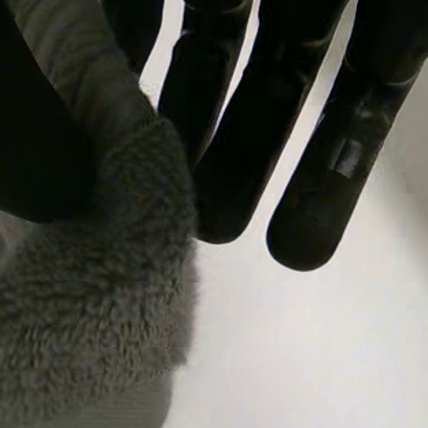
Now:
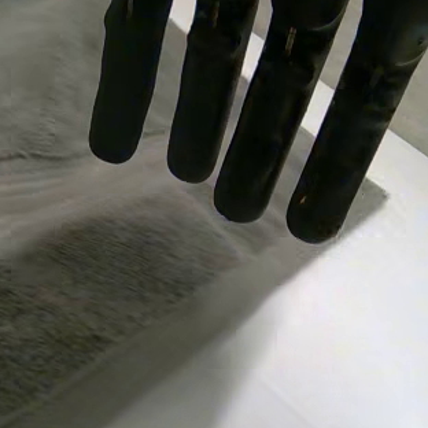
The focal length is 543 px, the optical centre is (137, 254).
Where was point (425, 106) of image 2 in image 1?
[399, 146]
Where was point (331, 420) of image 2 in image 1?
out of view
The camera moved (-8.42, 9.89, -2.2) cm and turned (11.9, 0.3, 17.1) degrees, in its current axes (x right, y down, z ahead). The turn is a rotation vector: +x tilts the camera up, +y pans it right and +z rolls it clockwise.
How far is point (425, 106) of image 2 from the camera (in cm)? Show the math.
In image 1: (399, 146)
Lens distortion: small
With the camera's turn undone = (399, 146) rotated by (-11.9, -0.3, -17.1) degrees = (362, 190)
Shift in y = 190 - 106 = 84 px
Pixels from centre = 190 - 254 = -64 px
Depth = (focal length * move down - pixels from centre * move ahead) / shift = (543 * 9.89 - (-64) * (-2.2)) / 84 = (5370.27 - 140.8) / 84 = 5229.47 / 84 = 62.3 cm
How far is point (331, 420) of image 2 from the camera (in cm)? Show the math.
In image 1: out of view, so can't triangulate
Estimated depth: about 20.6 cm
